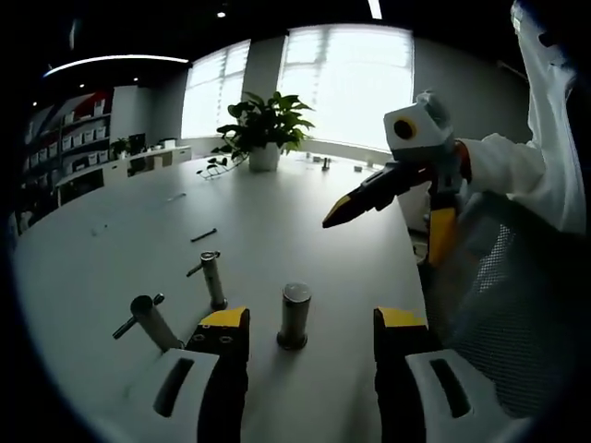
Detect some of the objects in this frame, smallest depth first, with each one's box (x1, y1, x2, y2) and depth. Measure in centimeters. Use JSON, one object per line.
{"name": "metal cylinder pin", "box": [277, 283, 311, 350], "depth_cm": 12.1}
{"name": "metal cylinder pin", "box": [200, 252, 227, 311], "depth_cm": 16.6}
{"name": "green potted plant", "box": [209, 91, 314, 172], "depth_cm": 70.2}
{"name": "white cabinet", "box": [172, 147, 191, 164], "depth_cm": 249.5}

